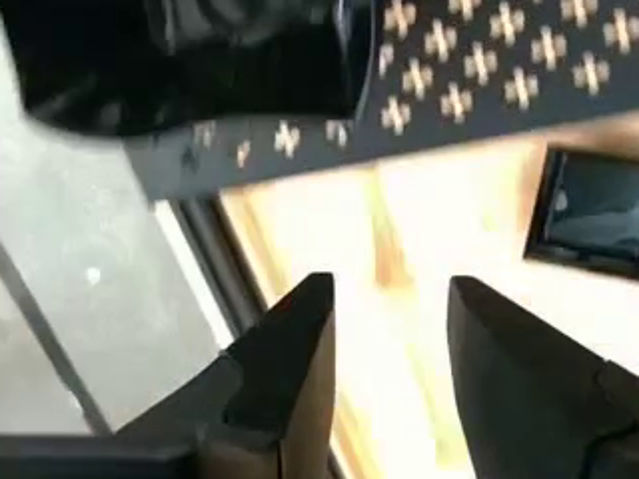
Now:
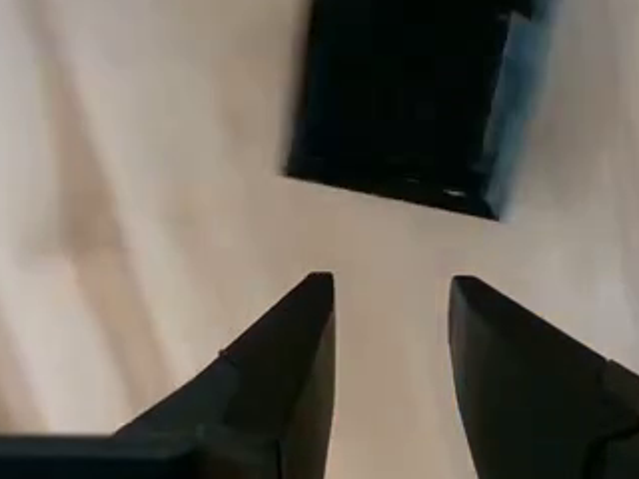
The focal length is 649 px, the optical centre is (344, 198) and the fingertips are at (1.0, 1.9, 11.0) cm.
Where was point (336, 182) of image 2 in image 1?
[554, 262]
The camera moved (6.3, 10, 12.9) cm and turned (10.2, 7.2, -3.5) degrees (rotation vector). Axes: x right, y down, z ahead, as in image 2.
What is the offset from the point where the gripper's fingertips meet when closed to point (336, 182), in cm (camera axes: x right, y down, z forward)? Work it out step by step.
Match in image 1: (554, 262)
Lens distortion: small
Corrected for the turn = (554, 262) rotated by (-10.2, -7.2, 3.5) degrees = (465, 389)
Disparity in y = 389 - 182 = 207 px
Pixels from centre = 389 - 198 = 191 px
Depth = (focal length * move down - pixels from centre * move ahead) / disparity = (649 * 10 - 191 * 12.9) / 207 = (6490 - 2463.9) / 207 = 4026.1 / 207 = 19.4 cm
Right of the camera = (x - centre x) * depth / focal length = (336 - 344) * 19.4 / 649 = -0.2 cm
Down from the camera = (y - centre y) * depth / focal length = (182 - 198) * 19.4 / 649 = -0.5 cm
Offset = (right, down, depth) - fingertips = (-0.2, -0.5, 19.4) - (1.0, 1.9, 11.0) = (-1.2, -2.4, 8.4) cm
Would the fingertips close on that exact spot? no
